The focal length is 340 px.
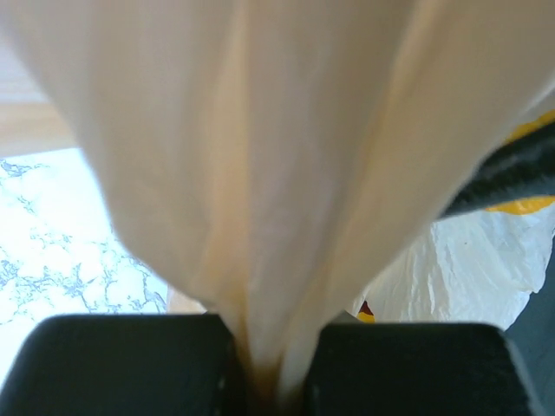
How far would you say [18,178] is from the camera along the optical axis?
314 millimetres

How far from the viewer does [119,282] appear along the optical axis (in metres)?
0.310

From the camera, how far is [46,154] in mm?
311

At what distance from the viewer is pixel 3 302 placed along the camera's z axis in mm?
319

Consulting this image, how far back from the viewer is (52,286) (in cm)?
31.5

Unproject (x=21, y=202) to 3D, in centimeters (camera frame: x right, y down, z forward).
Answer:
(-24.4, -0.6, 31.4)

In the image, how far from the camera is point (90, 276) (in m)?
0.312

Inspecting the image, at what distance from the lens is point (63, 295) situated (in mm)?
315

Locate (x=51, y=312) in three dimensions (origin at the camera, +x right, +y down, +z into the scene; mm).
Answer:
(-217, 97, 316)

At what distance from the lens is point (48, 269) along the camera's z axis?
315 millimetres

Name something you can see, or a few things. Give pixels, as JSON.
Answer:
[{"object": "handle strip", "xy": [260, 173]}]

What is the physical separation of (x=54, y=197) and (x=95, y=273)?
3.18 inches
